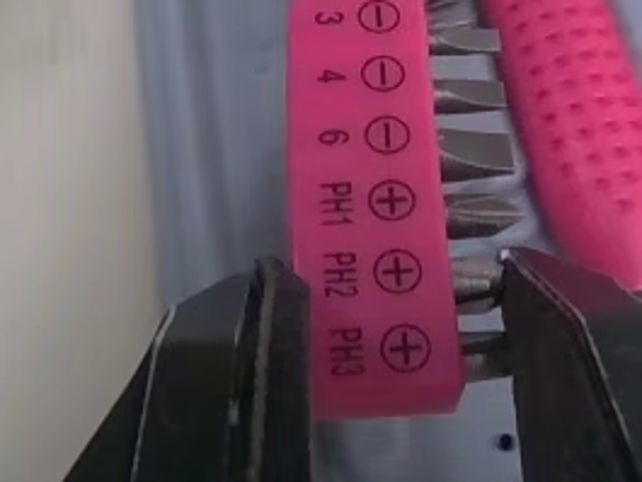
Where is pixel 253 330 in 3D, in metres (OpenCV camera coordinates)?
(-0.006, 0.008, 0.082)

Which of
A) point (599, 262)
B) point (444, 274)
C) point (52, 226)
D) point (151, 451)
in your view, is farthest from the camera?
point (52, 226)

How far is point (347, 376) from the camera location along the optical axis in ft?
0.310

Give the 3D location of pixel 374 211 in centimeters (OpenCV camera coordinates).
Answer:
(0.6, -0.3, 10.1)

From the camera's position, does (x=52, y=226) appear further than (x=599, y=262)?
Yes

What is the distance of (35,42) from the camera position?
0.197 m

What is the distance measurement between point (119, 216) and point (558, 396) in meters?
0.114

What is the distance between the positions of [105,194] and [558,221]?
84mm

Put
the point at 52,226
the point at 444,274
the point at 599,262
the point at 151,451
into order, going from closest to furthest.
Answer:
the point at 151,451 → the point at 444,274 → the point at 599,262 → the point at 52,226

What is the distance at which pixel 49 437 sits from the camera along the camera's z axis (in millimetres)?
166

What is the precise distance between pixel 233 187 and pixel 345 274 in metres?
0.074

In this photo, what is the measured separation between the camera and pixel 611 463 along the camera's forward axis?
66mm

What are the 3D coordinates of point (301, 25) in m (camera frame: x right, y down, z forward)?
(-0.002, -0.026, 0.113)

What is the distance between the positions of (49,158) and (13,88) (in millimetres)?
20

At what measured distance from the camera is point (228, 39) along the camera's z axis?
0.183m

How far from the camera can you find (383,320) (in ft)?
0.314

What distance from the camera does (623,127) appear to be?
0.151m

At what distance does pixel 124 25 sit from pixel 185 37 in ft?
0.090

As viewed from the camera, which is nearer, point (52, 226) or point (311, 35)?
point (311, 35)

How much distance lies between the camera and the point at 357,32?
11.3cm

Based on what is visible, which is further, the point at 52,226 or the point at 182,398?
the point at 52,226

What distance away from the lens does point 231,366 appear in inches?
2.95

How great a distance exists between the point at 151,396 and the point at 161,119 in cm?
10.1
